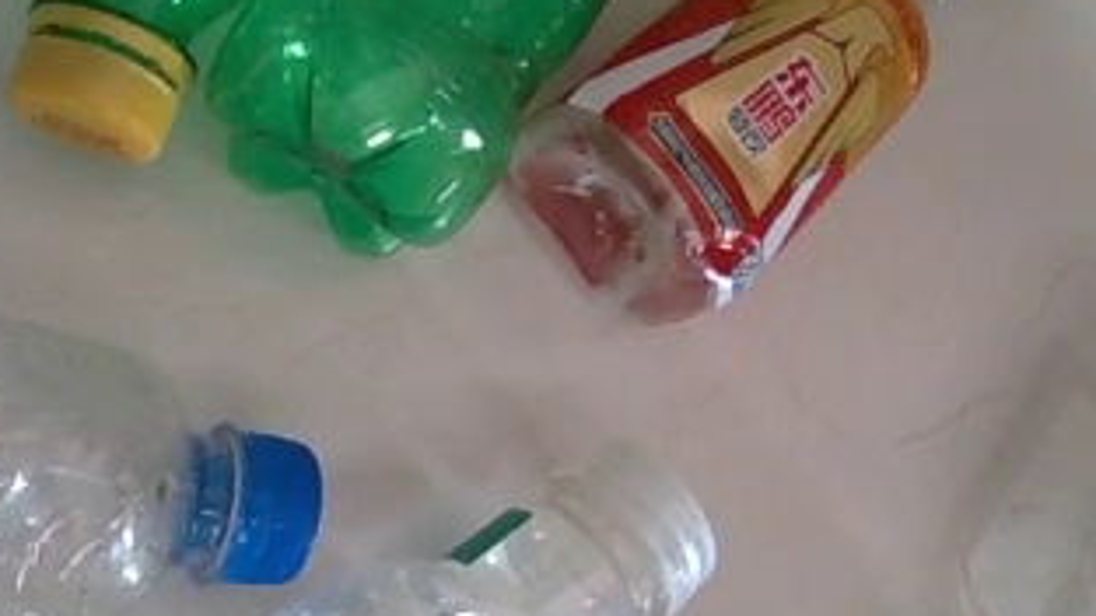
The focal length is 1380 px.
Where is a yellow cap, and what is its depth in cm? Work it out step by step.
Position in the image: (103, 85)
Edge pixels: (23, 50), (176, 111)
Size in pixels = sqrt((176 - 23)^2 + (111 - 50)^2) = 165 px
Real size: about 2.9 cm
Distance from the camera = focal length * real size / size in pixels = 1380 * 2.9 / 165 = 24.3 cm
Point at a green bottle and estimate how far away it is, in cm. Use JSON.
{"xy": [376, 78], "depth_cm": 26.5}
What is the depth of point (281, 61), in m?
0.266
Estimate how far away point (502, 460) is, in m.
0.324
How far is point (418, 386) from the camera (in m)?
0.316
